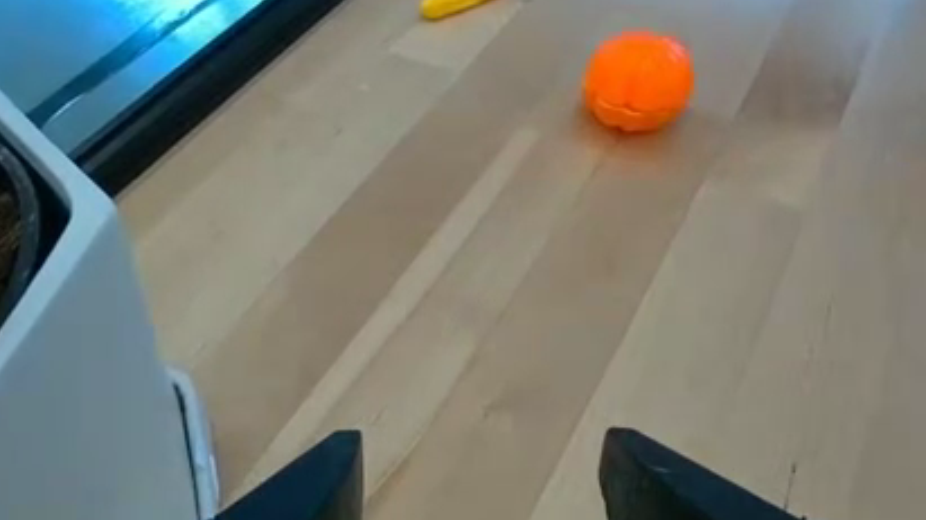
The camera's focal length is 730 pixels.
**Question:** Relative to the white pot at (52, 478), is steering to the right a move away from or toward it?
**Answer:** away from

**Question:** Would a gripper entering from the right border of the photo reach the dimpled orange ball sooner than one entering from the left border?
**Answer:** yes

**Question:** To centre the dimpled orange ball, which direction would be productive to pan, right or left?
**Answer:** right

